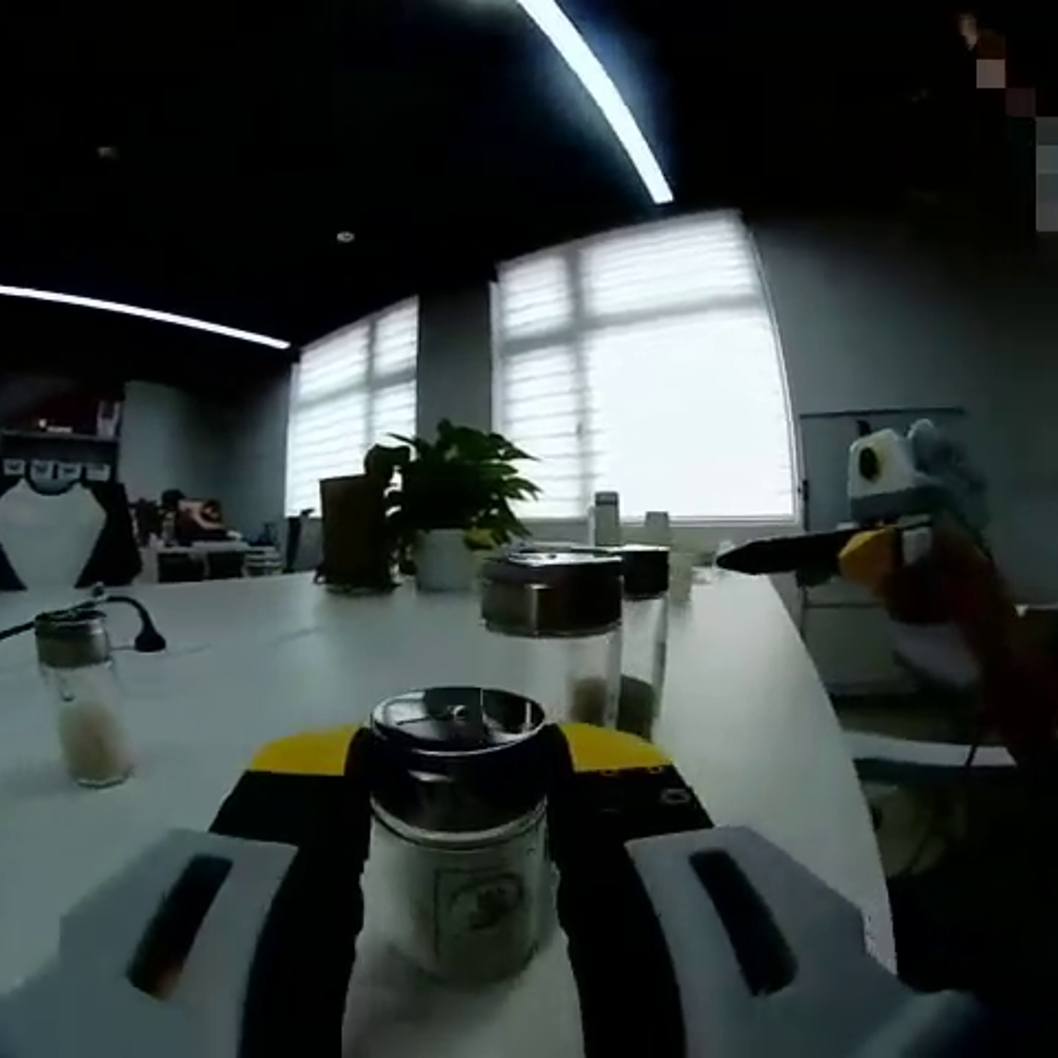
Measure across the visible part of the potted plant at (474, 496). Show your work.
Actual span ≈ 30.6 cm
Edges: (389, 525), (525, 480)
Span in the image = sqrt((525 - 389)^2 + (525 - 480)^2) = 143 px
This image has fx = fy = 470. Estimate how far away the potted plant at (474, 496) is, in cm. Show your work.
Distance from the camera = focal length * actual span / span in the image = 470 * 30.6 / 143 = 100.6 cm
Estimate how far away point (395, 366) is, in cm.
351.8
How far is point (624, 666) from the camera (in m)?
0.215
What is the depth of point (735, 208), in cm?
186.0
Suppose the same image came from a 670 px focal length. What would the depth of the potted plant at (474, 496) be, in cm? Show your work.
Distance from the camera = focal length * actual span / span in the image = 670 * 30.6 / 143 = 143.4 cm
